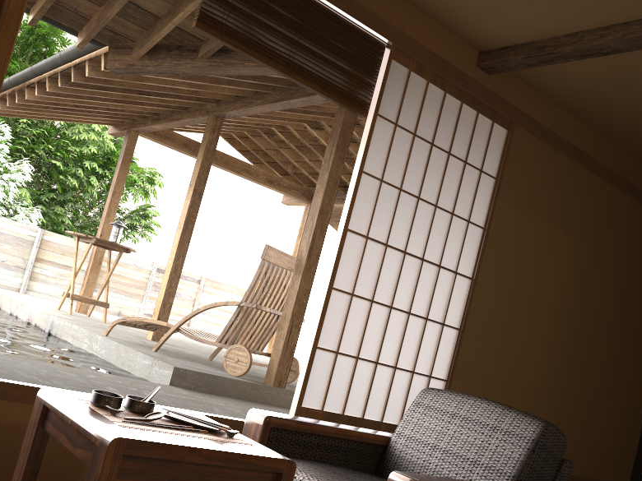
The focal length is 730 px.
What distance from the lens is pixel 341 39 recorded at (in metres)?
3.44

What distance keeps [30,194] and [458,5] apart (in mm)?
16030

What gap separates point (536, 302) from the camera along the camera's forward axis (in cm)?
435

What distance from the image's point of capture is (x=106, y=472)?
159cm

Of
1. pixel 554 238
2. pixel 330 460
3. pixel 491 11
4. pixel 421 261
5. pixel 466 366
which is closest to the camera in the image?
pixel 330 460

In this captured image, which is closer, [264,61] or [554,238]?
[264,61]

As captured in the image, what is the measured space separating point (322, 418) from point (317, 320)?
1.54 ft

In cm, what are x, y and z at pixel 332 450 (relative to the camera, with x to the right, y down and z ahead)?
(4, 79, 269)

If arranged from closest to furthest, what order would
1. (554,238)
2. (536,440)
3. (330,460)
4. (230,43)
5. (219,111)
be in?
1. (536,440)
2. (330,460)
3. (230,43)
4. (554,238)
5. (219,111)

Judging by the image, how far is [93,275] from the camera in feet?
24.1

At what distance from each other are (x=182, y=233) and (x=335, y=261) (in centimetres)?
287

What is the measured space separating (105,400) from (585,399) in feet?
12.1

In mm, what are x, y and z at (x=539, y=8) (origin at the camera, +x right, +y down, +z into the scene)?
(970, -1028, 3325)

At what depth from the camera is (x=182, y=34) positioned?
171 inches

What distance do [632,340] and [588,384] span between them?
55 centimetres

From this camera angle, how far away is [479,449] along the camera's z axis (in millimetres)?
2540

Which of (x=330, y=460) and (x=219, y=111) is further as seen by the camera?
(x=219, y=111)

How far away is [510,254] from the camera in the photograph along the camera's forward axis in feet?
13.7

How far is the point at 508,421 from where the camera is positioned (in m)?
2.56

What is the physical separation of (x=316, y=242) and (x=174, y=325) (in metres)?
1.09

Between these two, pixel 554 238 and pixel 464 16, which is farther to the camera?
pixel 554 238

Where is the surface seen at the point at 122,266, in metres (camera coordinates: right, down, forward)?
(-2.50, 0.33, 9.13)

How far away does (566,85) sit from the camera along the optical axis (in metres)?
4.03
